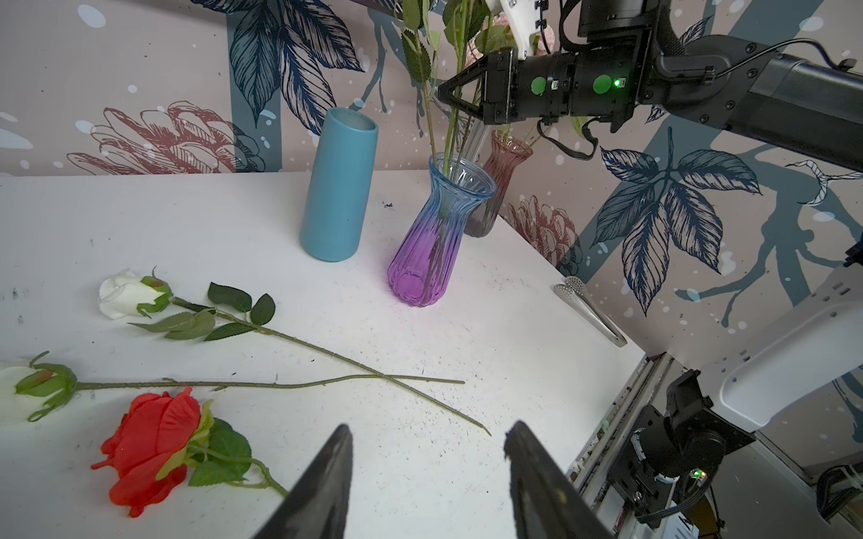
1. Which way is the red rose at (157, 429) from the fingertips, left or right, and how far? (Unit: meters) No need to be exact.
left 0.23 meters
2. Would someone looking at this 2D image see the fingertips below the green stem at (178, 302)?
yes
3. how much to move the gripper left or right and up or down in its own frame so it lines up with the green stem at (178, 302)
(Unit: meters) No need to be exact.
left 0.31 meters, down 0.12 meters
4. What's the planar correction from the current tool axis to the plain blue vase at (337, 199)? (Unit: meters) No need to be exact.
left 0.13 meters, down 0.03 meters
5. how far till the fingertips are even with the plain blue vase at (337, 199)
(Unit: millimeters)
about 378 millimeters
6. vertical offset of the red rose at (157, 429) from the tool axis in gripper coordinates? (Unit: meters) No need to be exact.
down 0.14 meters
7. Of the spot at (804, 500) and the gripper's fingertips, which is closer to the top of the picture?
the gripper's fingertips
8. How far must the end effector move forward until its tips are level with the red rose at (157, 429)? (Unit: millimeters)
about 109 millimeters
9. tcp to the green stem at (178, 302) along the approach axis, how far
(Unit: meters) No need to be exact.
about 0.26 meters
